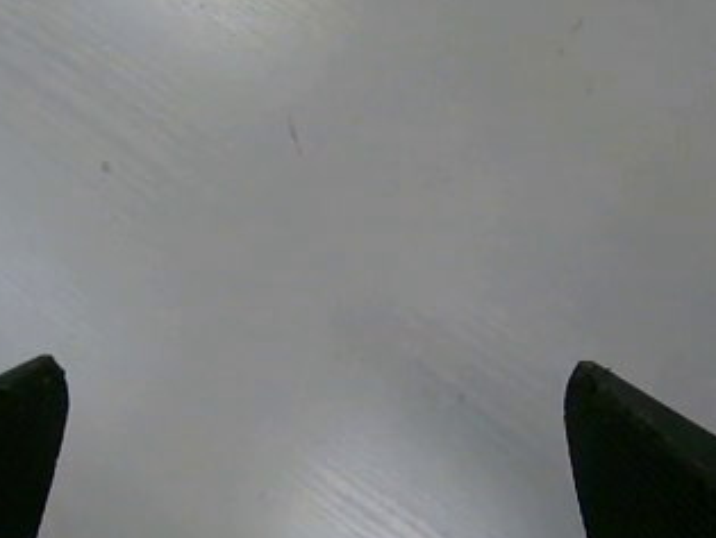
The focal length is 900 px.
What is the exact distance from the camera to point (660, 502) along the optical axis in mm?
103

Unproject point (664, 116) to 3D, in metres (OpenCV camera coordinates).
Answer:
(0.109, -0.054, 0.318)

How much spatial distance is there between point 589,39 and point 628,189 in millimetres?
55

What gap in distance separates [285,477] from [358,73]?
15.7 cm

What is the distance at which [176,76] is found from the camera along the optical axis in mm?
324

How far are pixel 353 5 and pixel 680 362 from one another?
17.8cm

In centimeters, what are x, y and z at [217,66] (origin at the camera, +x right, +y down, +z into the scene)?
(-5.1, -7.3, 32.3)

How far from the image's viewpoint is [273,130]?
326 mm

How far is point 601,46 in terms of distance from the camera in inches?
12.38

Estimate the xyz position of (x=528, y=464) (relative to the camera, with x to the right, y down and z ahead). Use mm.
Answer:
(65, 75, 343)

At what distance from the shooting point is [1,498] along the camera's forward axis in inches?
4.76

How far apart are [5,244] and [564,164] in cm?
21.2

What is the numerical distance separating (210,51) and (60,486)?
0.18 meters

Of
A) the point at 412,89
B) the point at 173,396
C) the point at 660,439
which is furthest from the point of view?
the point at 173,396

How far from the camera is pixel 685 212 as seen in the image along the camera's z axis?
32.3cm

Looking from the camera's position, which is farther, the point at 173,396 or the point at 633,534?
the point at 173,396

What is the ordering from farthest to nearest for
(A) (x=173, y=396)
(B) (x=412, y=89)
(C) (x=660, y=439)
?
(A) (x=173, y=396) → (B) (x=412, y=89) → (C) (x=660, y=439)

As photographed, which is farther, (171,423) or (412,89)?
(171,423)

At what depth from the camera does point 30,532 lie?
130 mm

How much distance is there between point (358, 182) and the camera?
12.90 inches

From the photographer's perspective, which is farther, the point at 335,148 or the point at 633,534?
the point at 335,148

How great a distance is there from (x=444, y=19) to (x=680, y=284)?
0.13 meters

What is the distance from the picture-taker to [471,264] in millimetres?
331
